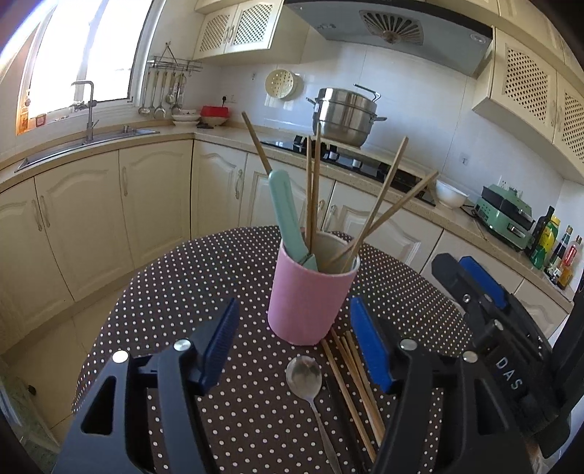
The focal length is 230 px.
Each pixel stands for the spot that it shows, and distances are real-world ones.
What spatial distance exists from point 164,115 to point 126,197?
793 millimetres

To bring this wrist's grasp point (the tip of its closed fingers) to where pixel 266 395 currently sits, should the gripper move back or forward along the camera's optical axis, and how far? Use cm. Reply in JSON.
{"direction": "forward", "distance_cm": 4.9}

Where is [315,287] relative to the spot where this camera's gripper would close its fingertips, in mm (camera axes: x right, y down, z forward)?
(19, 3, 61)

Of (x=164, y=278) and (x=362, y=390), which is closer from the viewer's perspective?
(x=362, y=390)

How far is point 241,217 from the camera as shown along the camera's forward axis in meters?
1.043

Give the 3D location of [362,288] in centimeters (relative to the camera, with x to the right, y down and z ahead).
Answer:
(11.0, 7.1, 34.6)

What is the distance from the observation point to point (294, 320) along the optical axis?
0.220 meters

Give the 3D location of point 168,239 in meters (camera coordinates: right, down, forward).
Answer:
(-0.740, -0.029, 1.173)

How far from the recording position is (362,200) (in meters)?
0.717

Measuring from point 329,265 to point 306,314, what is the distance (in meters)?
0.059

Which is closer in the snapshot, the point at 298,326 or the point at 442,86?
the point at 298,326

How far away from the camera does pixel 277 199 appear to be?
201 millimetres

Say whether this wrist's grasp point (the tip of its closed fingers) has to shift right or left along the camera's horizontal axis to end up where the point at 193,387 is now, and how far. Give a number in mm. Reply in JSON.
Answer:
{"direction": "left", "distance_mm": 33}

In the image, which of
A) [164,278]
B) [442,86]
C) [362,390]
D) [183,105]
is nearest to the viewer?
[362,390]

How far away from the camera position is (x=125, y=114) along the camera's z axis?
97.5cm

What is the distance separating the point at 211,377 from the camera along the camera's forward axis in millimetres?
66

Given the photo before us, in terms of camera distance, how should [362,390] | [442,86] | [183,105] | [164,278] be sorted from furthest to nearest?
[183,105] > [442,86] > [164,278] > [362,390]

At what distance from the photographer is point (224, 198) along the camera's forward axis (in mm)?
1055

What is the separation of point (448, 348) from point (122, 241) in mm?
1282

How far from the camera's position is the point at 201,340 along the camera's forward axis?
0.250 feet

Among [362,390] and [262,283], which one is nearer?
[362,390]

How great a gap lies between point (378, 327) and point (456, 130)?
1273 millimetres

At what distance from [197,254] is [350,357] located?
0.877ft

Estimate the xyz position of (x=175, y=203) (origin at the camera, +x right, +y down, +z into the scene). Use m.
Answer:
(-0.662, -0.226, 1.120)

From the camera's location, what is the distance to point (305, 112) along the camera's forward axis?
1.245 m

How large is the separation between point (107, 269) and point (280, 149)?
1.034 m

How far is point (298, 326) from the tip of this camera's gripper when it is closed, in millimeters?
105
